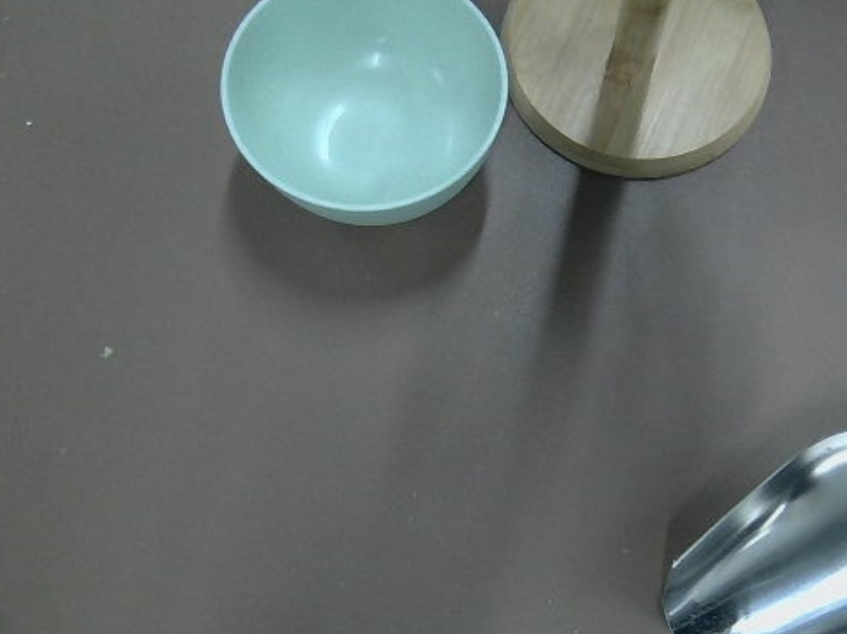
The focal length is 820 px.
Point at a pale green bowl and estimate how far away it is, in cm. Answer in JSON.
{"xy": [364, 98], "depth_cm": 43.5}
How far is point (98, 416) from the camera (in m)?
0.403
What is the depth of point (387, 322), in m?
0.420
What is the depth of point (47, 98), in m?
0.441
